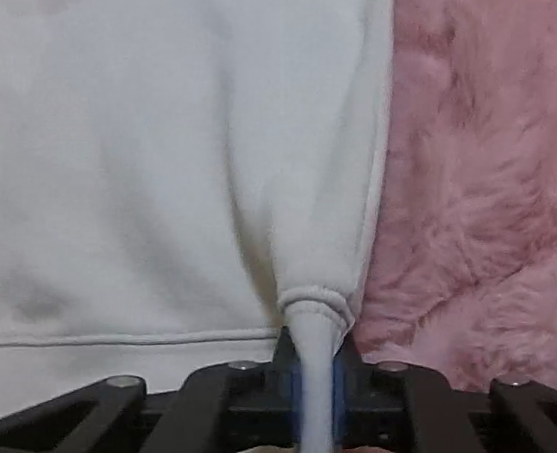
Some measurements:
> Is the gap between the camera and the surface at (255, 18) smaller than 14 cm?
no
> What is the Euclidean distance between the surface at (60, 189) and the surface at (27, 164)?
roughly 3.2 cm
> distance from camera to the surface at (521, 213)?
roughly 19.1 cm
